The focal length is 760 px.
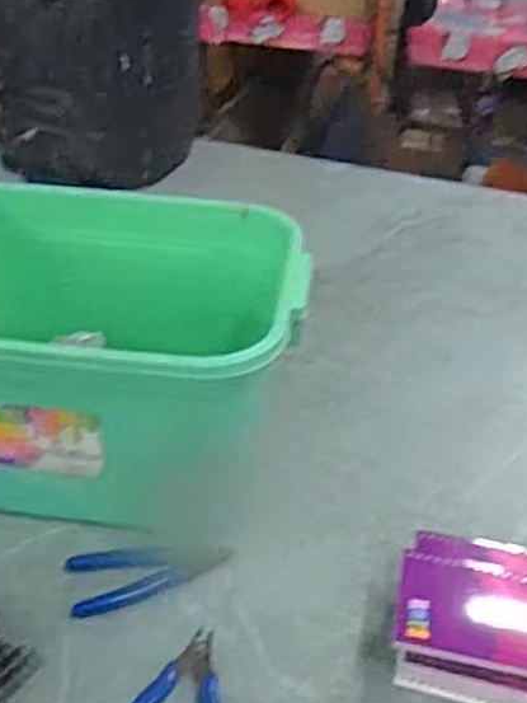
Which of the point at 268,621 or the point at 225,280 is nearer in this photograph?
the point at 268,621

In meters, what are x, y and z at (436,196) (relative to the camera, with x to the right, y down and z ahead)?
(0.258, -0.231, 1.147)

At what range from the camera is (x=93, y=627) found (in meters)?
0.544

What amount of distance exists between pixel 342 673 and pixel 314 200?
0.761 m

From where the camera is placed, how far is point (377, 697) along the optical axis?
1.670ft

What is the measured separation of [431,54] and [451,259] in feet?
4.279

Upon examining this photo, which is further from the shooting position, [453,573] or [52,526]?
[52,526]

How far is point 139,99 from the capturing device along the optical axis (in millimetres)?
1087

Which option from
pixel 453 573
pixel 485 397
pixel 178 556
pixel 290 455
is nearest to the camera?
pixel 453 573

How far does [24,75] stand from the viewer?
1.080 m

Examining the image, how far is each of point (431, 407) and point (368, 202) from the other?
466 mm

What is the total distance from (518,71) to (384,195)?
115.7cm

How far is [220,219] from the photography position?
27.13 inches

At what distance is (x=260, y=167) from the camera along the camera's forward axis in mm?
1302

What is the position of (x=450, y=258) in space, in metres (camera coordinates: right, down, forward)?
(0.245, -0.122, 1.010)

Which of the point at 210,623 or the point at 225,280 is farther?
the point at 225,280

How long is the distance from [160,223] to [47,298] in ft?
0.465

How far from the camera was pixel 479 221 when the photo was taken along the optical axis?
1.074 metres

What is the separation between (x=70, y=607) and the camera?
21.74 inches

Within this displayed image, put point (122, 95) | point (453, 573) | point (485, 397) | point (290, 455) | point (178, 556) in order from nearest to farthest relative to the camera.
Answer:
point (453, 573)
point (178, 556)
point (290, 455)
point (485, 397)
point (122, 95)

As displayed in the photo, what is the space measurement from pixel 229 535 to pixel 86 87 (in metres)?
0.705

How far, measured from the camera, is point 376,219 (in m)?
1.086

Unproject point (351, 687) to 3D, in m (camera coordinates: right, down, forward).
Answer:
(0.059, 0.228, 0.514)
